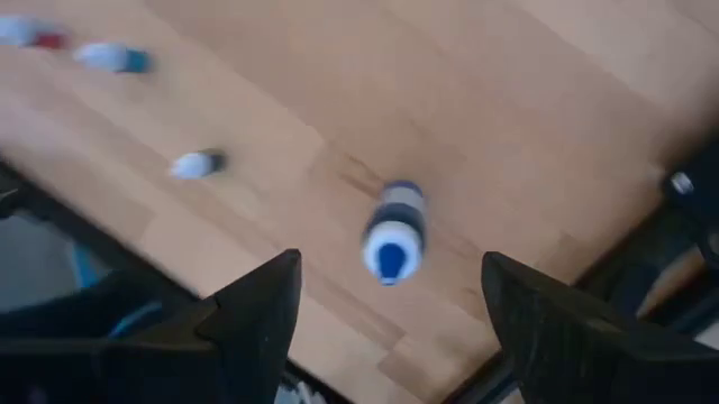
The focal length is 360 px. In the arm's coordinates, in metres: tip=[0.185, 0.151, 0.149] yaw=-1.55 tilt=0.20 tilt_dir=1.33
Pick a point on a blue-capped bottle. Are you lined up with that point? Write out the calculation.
Blue-capped bottle: at (392, 233)
Where the gripper would land: (416, 158)
Offset right in the image ≈ -0.007 m
Offset up in the image ≈ -0.020 m
Image right, in the arm's axes = (cos(yaw), sin(yaw)) = (cos(-1.55), sin(-1.55)) = (0.021, -1.000)
Image up, in the arm's axes = (-sin(yaw), cos(yaw)) = (1.000, 0.021)
Move = offset right · image right + offset up · image up = -0.007 · (0.021, -1.000) + (-0.020) · (1.000, 0.021) = (-0.020, 0.007) m
Goal = tip + move = (0.185, 0.151) + (-0.020, 0.007) = (0.165, 0.158) m
Length of the move = √((-0.020)² + 0.007²) = 0.021 m
Lined up (within 0.02 m)? 0.021 ≥ 0.02, so no
